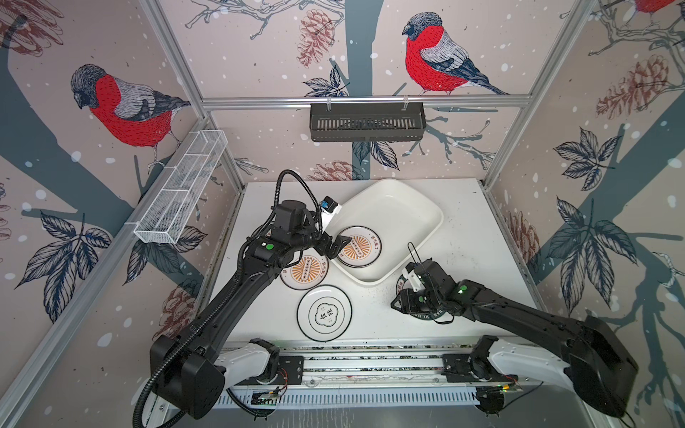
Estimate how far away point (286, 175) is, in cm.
59.8
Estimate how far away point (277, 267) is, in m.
0.538
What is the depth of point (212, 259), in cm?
104.2
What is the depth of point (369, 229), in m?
1.036
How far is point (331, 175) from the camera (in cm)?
124.7
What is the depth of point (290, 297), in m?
0.890
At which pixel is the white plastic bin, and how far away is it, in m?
(404, 219), 1.069 m
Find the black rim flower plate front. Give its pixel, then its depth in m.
(324, 313), 0.850 m
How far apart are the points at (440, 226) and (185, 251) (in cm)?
90.9
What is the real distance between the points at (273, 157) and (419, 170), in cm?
67.7
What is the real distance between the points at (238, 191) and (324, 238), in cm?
79.2
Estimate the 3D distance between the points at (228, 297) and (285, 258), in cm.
13.3
